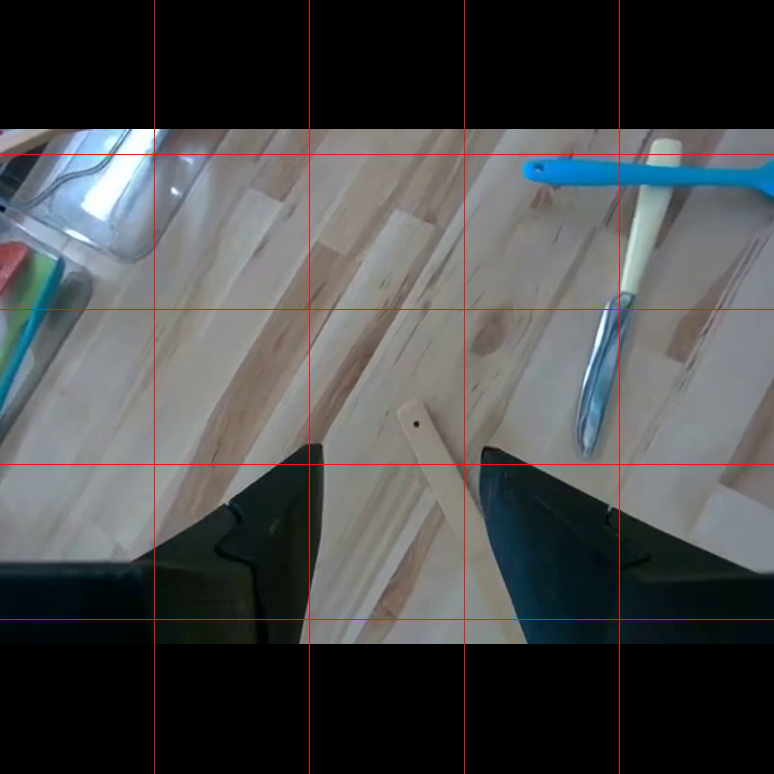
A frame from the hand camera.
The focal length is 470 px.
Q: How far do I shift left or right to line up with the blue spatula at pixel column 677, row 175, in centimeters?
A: right by 19.2 cm
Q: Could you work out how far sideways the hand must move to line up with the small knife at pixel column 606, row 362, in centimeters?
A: right by 14.9 cm
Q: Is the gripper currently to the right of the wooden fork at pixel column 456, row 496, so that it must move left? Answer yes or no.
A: no
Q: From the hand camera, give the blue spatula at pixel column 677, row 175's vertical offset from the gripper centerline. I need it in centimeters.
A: up by 8.3 cm
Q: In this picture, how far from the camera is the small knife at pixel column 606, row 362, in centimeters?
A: about 29.5 cm
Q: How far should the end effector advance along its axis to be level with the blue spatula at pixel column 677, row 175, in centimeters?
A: about 22.2 cm
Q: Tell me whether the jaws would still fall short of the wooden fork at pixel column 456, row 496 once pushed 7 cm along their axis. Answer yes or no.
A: yes
